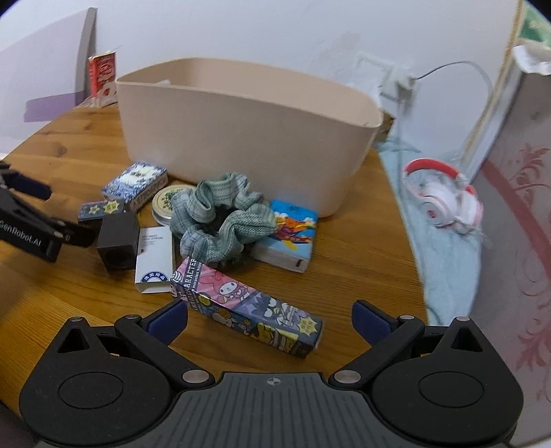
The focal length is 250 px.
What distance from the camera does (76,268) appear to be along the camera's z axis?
0.187 metres

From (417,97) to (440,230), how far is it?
14.25 inches

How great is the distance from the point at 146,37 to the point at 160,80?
1.449 ft

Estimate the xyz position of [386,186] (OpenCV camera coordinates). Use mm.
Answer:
(181, -88, 374)

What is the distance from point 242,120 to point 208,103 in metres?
0.035

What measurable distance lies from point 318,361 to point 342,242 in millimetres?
133

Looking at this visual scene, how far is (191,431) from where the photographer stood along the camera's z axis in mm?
38

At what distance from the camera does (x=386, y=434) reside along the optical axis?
3.6 cm

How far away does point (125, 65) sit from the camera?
0.557 m

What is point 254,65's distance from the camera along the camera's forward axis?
0.334 m

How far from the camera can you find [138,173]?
10.05 inches

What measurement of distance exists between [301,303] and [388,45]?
632mm

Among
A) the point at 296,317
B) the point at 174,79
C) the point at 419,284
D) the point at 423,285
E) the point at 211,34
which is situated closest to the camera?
the point at 296,317

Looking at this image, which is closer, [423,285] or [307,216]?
[307,216]

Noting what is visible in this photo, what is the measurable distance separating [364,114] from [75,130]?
521 mm

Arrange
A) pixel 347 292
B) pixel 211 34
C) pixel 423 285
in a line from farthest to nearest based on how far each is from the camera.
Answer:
pixel 211 34 > pixel 423 285 > pixel 347 292

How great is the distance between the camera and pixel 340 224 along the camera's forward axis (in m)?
0.286

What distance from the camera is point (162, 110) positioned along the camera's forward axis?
0.212 metres

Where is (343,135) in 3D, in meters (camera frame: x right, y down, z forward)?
(0.058, -0.087, 0.193)

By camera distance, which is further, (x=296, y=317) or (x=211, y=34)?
(x=211, y=34)

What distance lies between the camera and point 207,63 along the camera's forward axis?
34.0 cm

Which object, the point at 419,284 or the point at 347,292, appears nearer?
the point at 347,292

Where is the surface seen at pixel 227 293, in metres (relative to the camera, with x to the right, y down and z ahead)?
(-0.032, 0.036, 0.177)
